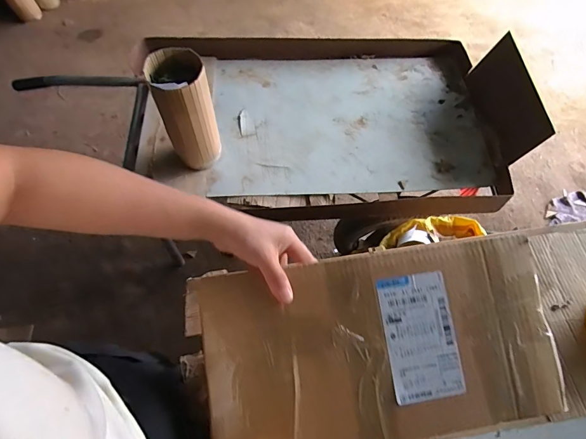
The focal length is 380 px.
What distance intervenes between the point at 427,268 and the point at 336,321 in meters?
0.119

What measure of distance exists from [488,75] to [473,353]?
1.056m

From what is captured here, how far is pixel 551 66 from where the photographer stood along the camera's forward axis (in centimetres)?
183.2

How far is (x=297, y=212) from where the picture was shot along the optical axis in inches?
39.56

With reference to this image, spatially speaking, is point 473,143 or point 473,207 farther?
point 473,143

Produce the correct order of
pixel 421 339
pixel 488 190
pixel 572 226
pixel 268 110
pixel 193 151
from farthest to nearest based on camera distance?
pixel 268 110
pixel 488 190
pixel 193 151
pixel 572 226
pixel 421 339

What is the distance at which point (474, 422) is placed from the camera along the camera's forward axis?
0.384m

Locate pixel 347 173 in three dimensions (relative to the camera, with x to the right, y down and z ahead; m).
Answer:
(0.162, -0.136, 1.105)

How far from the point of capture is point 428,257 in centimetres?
42.0

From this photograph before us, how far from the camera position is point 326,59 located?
129.6 cm

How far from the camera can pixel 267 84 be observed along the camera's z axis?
49.80 inches

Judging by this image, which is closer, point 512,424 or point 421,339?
point 421,339

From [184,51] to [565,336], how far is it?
2.910ft

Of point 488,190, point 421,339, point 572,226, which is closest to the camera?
point 421,339

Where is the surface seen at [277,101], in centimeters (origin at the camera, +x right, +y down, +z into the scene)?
(-4.9, -38.0, 122.1)

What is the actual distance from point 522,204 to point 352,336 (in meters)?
1.408

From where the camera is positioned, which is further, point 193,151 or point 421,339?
point 193,151

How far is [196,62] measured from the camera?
0.824m

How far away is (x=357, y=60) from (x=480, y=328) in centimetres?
111.5

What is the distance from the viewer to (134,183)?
1.210 feet

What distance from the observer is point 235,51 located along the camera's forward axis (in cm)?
126.6

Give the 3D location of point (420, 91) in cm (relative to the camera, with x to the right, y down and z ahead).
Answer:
(42.4, -42.7, 123.0)

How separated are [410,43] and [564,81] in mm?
1084
